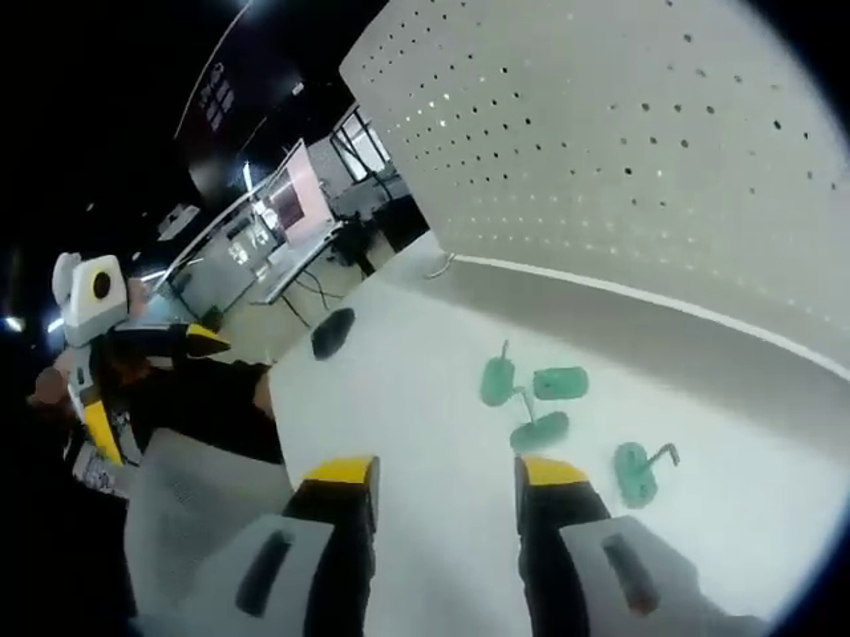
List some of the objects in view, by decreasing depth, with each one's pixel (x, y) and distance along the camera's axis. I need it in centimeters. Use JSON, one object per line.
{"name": "black computer mouse", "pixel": [330, 336], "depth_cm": 42.1}
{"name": "green hook", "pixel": [497, 381], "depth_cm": 23.6}
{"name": "green hook", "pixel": [638, 485], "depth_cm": 12.2}

